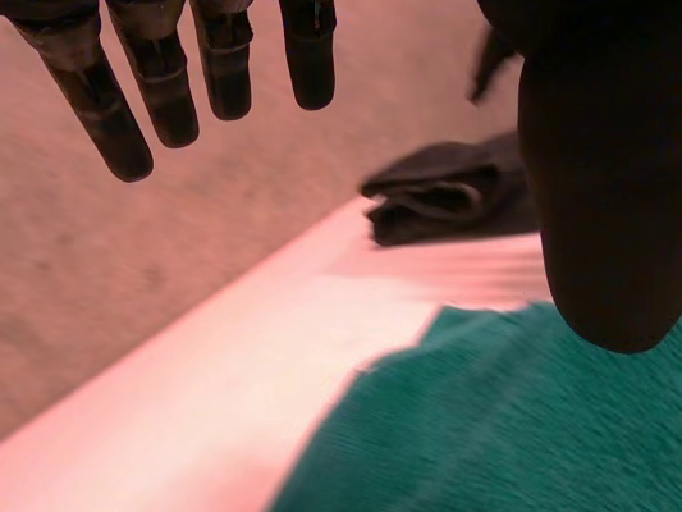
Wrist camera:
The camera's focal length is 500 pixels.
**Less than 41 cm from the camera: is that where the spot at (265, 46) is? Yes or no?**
no

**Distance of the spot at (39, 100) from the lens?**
about 58.6 cm

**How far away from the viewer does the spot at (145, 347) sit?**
about 65.0 cm

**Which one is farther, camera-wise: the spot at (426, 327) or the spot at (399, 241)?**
the spot at (399, 241)

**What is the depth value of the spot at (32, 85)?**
about 58.3 cm

